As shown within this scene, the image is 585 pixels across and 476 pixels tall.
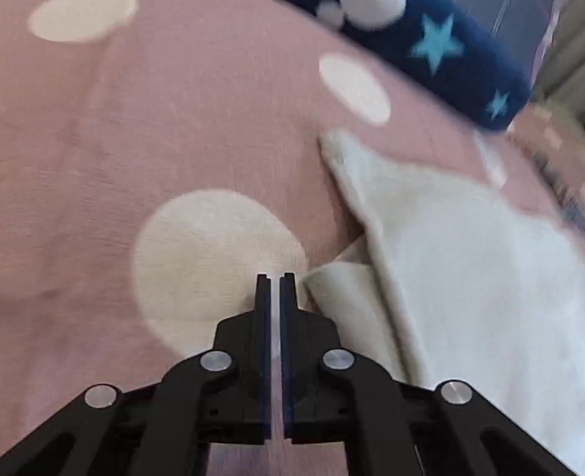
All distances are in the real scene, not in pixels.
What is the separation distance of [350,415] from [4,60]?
0.199 m

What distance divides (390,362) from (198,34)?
0.664 feet

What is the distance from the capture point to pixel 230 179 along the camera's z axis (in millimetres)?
154

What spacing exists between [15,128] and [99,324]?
0.285 ft

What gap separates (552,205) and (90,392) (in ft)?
1.807

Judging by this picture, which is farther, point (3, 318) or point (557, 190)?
point (557, 190)

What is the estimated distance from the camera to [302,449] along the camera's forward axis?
11.0 cm

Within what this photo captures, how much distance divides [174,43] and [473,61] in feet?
0.927

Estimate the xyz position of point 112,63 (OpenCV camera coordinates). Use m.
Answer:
(-0.088, -0.083, 0.155)

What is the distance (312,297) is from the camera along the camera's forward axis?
145 millimetres

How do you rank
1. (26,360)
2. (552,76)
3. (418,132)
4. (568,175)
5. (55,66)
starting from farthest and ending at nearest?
(552,76)
(568,175)
(418,132)
(55,66)
(26,360)

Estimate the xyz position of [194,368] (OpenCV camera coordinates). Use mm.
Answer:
(-21, 28, 76)

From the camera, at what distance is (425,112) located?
0.313m

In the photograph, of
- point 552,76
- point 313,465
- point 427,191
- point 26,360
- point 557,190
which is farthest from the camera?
point 552,76

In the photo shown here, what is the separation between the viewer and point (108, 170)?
0.127m

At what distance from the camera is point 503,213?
28.7cm

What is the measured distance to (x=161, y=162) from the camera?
141 millimetres

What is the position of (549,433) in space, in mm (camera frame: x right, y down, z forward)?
(168, 136, 183)

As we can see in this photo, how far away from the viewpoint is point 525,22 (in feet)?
3.181

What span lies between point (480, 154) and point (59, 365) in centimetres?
37.9

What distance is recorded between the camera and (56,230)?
0.107 m

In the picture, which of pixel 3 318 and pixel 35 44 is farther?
pixel 35 44

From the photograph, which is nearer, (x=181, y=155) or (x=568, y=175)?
(x=181, y=155)
